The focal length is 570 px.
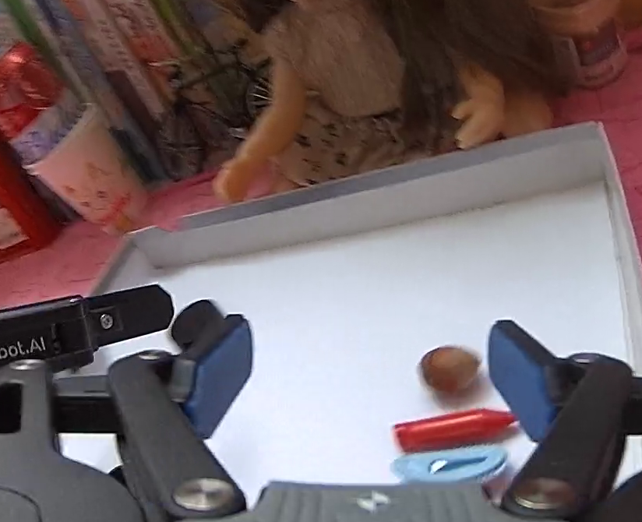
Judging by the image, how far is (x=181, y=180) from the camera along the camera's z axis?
498 millimetres

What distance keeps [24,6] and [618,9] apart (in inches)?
19.00

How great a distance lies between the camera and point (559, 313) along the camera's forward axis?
219mm

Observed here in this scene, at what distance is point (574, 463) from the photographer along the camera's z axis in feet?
0.207

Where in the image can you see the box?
(622, 238)

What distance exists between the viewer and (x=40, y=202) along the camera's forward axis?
55.6 cm

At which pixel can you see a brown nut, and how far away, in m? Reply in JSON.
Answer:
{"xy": [451, 367], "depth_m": 0.212}

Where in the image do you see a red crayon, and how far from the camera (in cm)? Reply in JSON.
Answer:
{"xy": [453, 427], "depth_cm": 19.6}

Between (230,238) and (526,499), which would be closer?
(526,499)

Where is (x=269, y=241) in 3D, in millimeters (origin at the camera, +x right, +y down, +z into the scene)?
(-31, -11, 345)

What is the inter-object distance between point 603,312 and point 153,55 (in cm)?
41.4

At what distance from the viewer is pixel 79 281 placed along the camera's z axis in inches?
17.96

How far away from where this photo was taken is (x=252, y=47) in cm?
43.5

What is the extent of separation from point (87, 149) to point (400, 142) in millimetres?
257

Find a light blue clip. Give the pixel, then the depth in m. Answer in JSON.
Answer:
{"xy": [445, 467], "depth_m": 0.186}

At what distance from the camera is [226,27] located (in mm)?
442

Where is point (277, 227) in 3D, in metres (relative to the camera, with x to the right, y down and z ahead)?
(-0.025, -0.019, 0.335)

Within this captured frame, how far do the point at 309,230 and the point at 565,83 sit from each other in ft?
0.574

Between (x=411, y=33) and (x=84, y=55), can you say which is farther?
(x=84, y=55)

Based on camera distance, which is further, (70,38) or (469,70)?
(70,38)

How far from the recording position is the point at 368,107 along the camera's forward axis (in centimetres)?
33.7
